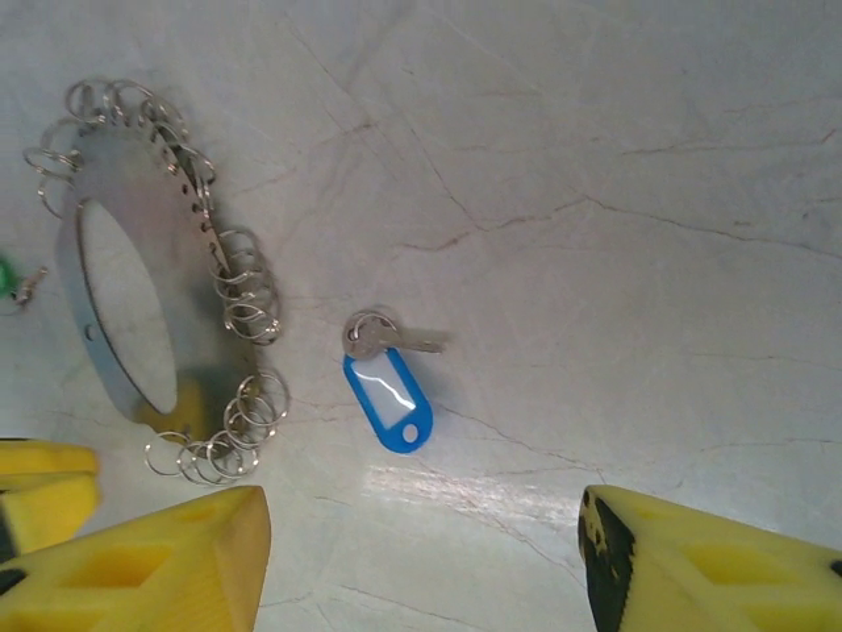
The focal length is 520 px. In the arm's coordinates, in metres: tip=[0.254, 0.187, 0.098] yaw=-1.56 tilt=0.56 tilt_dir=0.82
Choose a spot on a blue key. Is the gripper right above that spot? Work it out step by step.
Blue key: at (390, 390)
Spot straight below the gripper: (532, 401)
Offset right in the image ≈ -0.049 m
Offset up in the image ≈ 0.002 m
Image right, in the arm's axes = (cos(yaw), sin(yaw)) = (cos(-1.56), sin(-1.56)) = (0.011, -1.000)
Image up, in the arm's axes = (-sin(yaw), cos(yaw)) = (1.000, 0.011)
Move = offset right × image right + offset up × image up = -0.049 × (0.011, -1.000) + 0.002 × (1.000, 0.011) = (0.001, 0.049) m
New position = tip + move = (0.254, 0.187) + (0.001, 0.049) = (0.255, 0.236) m
Length of the move = √(0.001² + 0.049²) = 0.049 m
Lined up (within 0.02 m)? 0.049 ≥ 0.02, so no
